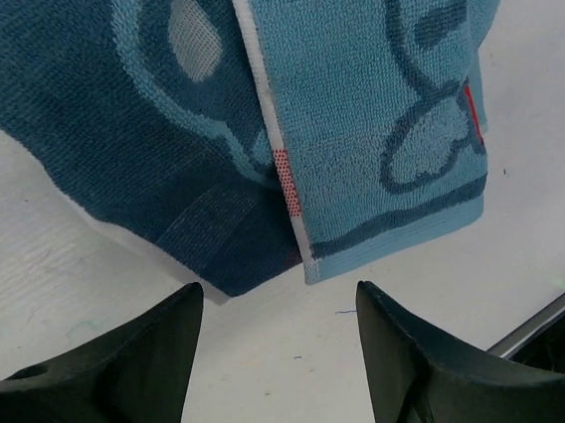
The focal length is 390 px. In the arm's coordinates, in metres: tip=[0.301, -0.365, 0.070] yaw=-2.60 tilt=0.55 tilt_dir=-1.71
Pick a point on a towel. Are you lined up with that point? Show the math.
Towel: pixel (263, 126)
Where the gripper would land: (264, 260)
Offset right in the picture ≈ 0.000 m
Offset up in the picture ≈ 0.057 m
Picture right, in the arm's axes = (cos(yaw), sin(yaw)) = (cos(-2.60), sin(-2.60)) = (-0.857, -0.516)
Picture up, in the arm's axes = (-sin(yaw), cos(yaw)) = (0.516, -0.857)
Move = offset right × picture right + offset up × picture up = 0.000 × (-0.857, -0.516) + 0.057 × (0.516, -0.857) = (0.029, -0.049) m
New position = tip + move = (0.301, -0.365) + (0.029, -0.049) = (0.330, -0.414) m
Length of the move = √(0.029² + (-0.049)²) = 0.057 m
Lined up (within 0.02 m)? 0.057 ≥ 0.02, so no
